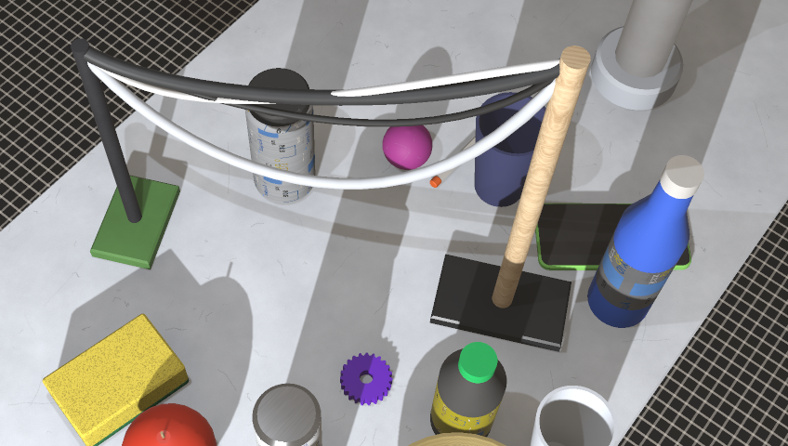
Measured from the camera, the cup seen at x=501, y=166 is 102 centimeters away.
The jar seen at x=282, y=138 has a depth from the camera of 98 centimeters.
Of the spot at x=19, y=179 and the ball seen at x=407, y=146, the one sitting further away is the spot at x=19, y=179.
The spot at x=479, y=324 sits 102 centimeters from the camera.
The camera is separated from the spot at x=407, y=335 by 102 centimeters.
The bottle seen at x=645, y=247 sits 91 centimeters from the camera.
